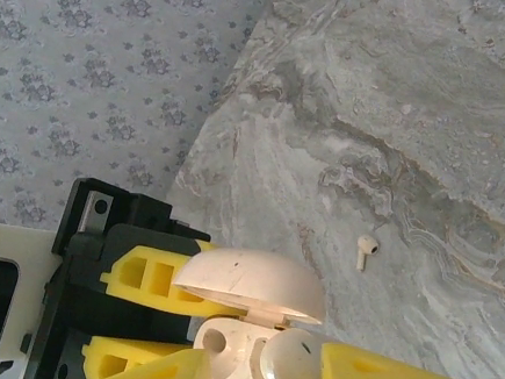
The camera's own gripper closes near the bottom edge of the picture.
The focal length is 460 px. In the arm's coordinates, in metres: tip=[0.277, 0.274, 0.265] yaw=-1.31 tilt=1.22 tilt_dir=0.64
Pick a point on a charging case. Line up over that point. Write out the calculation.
Charging case: pixel (280, 369)
Where the gripper would land: (305, 376)
Error right in the picture ≈ -0.005 m
Error up in the picture ≈ 0.002 m
Picture right, in the arm's axes = (cos(yaw), sin(yaw)) = (cos(-1.31), sin(-1.31)) = (0.258, -0.966)
Picture up, in the arm's axes = (-sin(yaw), cos(yaw)) = (0.966, 0.258)
Move = error right × picture right + error up × picture up = -0.005 × (0.258, -0.966) + 0.002 × (0.966, 0.258) = (0.001, 0.005) m
Goal = tip + move = (0.277, 0.274) + (0.001, 0.005) = (0.278, 0.279) m
Length of the move = √(0.001² + 0.005²) = 0.005 m
Lined up to begin with (within 0.02 m)? 0.005 < 0.02, so yes
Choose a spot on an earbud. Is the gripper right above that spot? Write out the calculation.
Earbud: pixel (368, 247)
Where the gripper would land: (305, 376)
Error right in the picture ≈ -0.115 m (measured parallel to the ground, though from here the point appears right of the landing spot)
Error up in the picture ≈ 0.159 m
Picture right, in the arm's axes = (cos(yaw), sin(yaw)) = (cos(-1.31), sin(-1.31)) = (0.258, -0.966)
Picture up, in the arm's axes = (-sin(yaw), cos(yaw)) = (0.966, 0.258)
Move = error right × picture right + error up × picture up = -0.115 × (0.258, -0.966) + 0.159 × (0.966, 0.258) = (0.124, 0.152) m
Goal = tip + move = (0.277, 0.274) + (0.124, 0.152) = (0.401, 0.426) m
Length of the move = √(0.124² + 0.152²) = 0.196 m
Lined up (within 0.02 m)? 0.196 ≥ 0.02, so no
